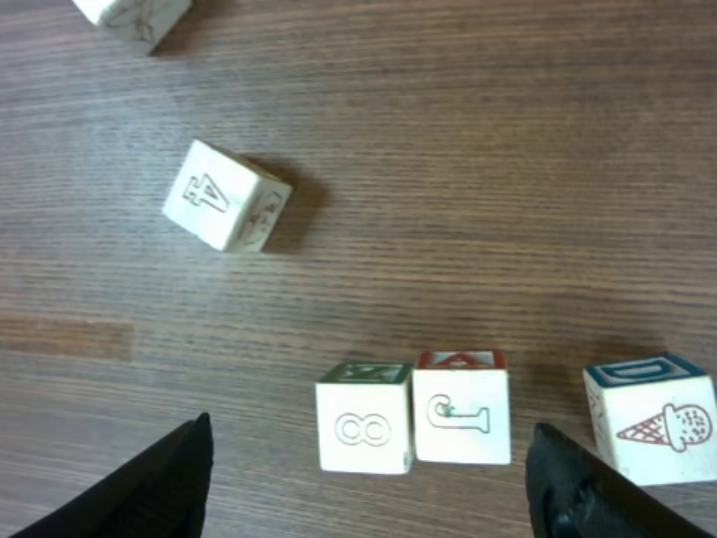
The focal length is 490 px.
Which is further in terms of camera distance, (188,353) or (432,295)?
(188,353)

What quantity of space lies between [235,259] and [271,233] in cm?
1.9

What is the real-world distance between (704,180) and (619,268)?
39mm

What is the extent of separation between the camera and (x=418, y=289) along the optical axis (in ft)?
0.597

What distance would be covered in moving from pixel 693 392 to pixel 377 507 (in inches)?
4.67

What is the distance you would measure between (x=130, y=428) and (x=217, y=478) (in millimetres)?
46

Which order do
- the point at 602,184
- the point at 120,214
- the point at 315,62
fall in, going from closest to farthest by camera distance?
the point at 602,184, the point at 315,62, the point at 120,214

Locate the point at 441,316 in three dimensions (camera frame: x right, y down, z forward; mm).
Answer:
(31, 18, 180)

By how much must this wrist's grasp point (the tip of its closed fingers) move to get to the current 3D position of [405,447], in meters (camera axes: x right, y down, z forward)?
(0.013, 0.022, 0.060)

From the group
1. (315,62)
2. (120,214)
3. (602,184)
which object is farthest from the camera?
(120,214)

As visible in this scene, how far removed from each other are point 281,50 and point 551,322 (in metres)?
0.146

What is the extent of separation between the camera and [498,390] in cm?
14.8

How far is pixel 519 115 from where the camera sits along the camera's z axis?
6.72 inches

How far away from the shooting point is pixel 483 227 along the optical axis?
0.575 feet

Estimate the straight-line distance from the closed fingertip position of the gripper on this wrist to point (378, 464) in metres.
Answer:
0.065

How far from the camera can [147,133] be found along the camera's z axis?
208 mm

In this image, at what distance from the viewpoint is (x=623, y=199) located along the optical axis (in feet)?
0.536

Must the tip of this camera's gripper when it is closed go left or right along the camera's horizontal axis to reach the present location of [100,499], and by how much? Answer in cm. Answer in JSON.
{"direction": "left", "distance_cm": 3.5}

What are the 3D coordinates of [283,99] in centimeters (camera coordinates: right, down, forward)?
(-3.0, -6.7, 19.2)

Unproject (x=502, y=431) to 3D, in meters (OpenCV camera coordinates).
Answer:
(0.044, 0.050, 0.147)

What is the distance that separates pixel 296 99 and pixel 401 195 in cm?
5.7

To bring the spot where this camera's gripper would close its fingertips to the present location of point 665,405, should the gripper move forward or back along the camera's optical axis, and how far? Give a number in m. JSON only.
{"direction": "forward", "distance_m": 0.041}

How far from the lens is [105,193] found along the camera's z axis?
0.704ft

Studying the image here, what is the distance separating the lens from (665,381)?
0.138 metres

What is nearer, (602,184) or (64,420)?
(602,184)

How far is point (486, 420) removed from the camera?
14.9 cm
